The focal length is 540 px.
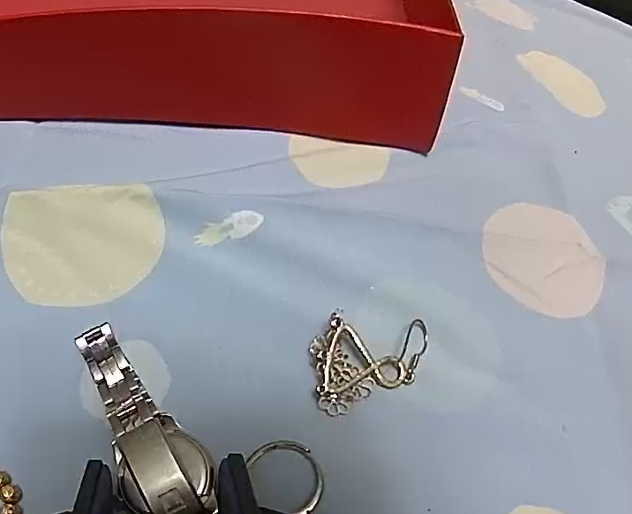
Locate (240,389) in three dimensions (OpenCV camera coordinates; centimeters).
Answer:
(-1.9, 3.4, 13.5)

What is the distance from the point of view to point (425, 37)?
15.4cm

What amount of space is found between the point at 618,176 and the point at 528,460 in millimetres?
134

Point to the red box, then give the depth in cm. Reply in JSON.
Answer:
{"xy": [145, 61], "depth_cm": 16.7}

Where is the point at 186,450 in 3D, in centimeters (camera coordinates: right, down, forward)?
(-2.9, 4.5, 11.8)

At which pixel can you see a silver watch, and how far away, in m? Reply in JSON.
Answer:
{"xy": [127, 379], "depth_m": 0.128}

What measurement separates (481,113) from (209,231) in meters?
0.125

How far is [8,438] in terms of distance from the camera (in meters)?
0.118

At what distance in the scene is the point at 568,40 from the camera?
0.873ft

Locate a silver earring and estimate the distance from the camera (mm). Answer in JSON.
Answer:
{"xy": [348, 370], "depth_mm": 141}

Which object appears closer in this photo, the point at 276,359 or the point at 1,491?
the point at 1,491

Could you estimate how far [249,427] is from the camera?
0.129m

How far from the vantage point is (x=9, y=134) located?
18.5cm

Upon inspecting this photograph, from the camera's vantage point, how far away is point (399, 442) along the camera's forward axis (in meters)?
0.131

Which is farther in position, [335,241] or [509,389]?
[335,241]

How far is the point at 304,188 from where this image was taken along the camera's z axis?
0.579ft

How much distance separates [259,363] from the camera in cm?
13.9

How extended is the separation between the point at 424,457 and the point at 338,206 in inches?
3.18

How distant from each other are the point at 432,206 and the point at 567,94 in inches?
4.60

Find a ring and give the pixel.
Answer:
(286, 444)

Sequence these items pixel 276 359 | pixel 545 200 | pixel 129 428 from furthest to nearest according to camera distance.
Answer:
pixel 545 200 → pixel 276 359 → pixel 129 428
